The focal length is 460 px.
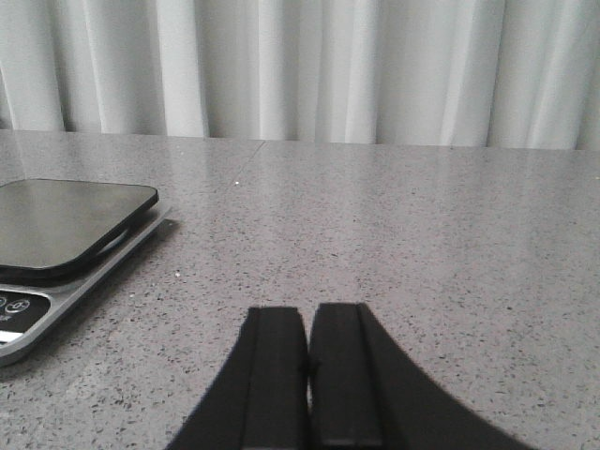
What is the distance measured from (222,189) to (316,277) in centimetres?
20.1

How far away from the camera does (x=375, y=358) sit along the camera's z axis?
0.275ft

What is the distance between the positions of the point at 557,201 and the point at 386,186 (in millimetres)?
171

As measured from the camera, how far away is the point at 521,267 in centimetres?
34.9

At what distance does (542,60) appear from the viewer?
2.066ft

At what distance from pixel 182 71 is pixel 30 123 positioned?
0.274m

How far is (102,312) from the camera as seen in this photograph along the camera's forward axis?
297mm

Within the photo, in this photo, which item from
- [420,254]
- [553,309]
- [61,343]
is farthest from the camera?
[420,254]

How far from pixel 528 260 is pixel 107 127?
635 millimetres

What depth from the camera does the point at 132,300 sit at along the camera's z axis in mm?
309

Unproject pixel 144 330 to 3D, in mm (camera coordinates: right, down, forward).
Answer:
(-92, 70, 280)

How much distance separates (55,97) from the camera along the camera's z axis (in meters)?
0.745

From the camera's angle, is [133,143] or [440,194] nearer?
[440,194]

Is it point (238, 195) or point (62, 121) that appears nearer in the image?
point (238, 195)

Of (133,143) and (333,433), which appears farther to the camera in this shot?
(133,143)

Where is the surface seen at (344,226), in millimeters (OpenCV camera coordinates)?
(43, 11, 415)

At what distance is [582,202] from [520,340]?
26.7 centimetres

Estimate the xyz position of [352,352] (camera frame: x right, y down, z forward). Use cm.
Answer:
(1.1, 2.7, 9.0)

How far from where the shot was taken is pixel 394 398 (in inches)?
2.81

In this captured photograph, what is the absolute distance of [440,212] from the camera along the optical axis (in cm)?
44.5

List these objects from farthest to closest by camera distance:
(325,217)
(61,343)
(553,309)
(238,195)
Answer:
(238,195)
(325,217)
(553,309)
(61,343)

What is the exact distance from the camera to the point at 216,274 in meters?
0.339
